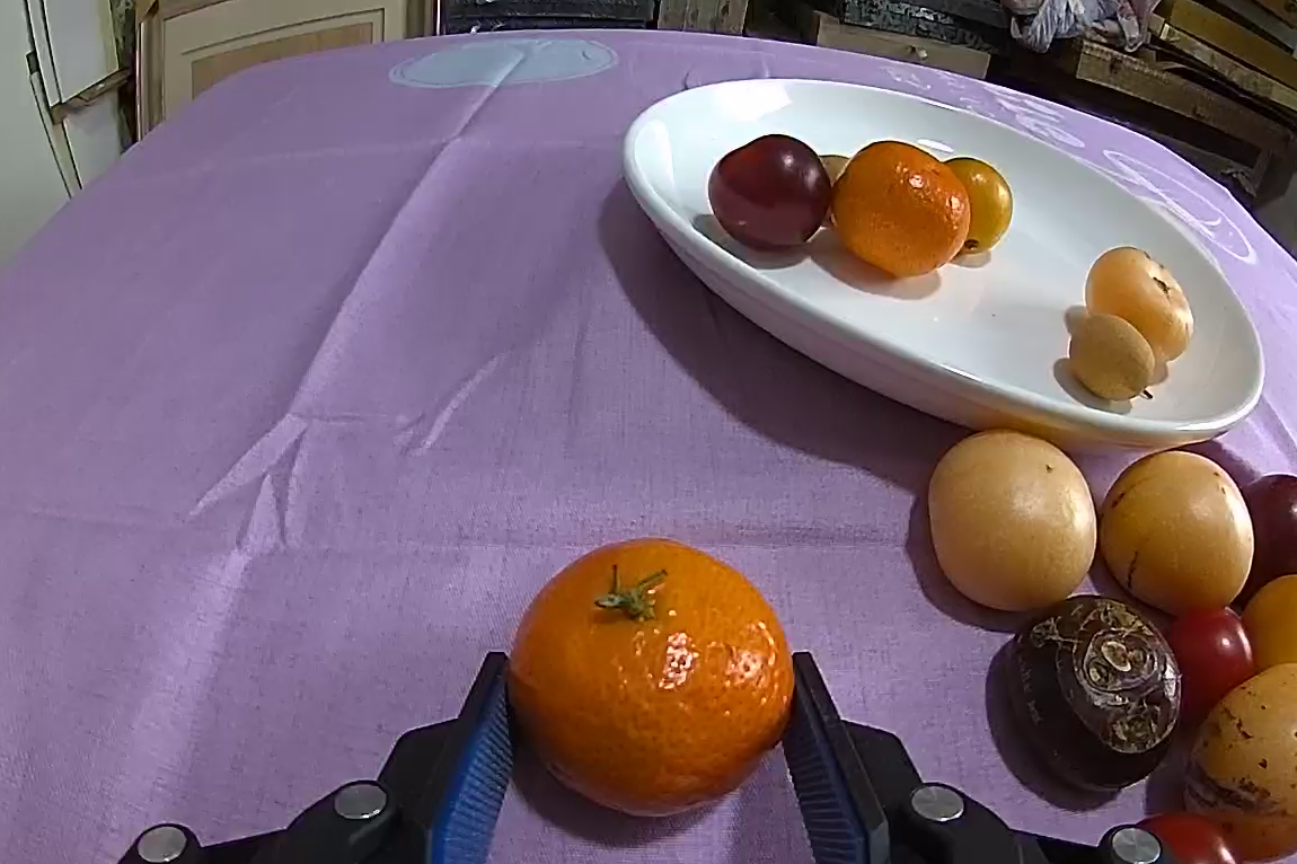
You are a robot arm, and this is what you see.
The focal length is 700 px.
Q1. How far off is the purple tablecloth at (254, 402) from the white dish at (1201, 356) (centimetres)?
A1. 32.6 centimetres

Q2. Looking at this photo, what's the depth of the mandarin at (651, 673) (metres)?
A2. 0.096 metres

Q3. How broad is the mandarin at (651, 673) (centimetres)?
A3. 4.4 centimetres

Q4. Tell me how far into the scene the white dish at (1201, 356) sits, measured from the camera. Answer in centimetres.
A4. 19.9 centimetres

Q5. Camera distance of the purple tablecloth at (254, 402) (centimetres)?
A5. 18.0 centimetres

